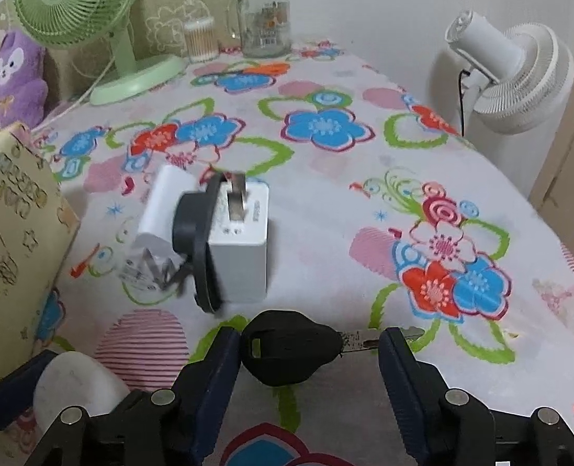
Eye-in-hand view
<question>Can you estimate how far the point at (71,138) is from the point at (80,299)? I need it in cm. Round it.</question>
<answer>28cm</answer>
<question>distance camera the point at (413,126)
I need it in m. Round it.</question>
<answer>0.27m</answer>
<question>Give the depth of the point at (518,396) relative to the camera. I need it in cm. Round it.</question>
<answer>11cm</answer>
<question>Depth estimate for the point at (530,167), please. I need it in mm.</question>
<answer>952mm</answer>
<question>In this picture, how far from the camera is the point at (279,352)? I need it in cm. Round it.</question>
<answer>11cm</answer>
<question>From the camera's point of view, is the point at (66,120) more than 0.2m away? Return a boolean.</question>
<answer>True</answer>
